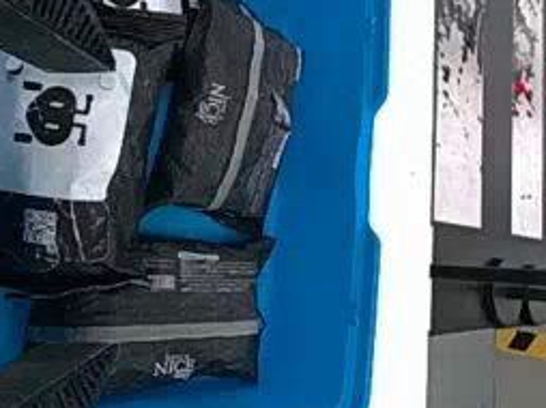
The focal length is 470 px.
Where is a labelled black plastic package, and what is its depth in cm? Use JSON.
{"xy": [239, 61], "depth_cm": 24.5}
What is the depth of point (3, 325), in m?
0.212
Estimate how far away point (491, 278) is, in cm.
148.1
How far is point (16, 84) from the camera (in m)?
0.188
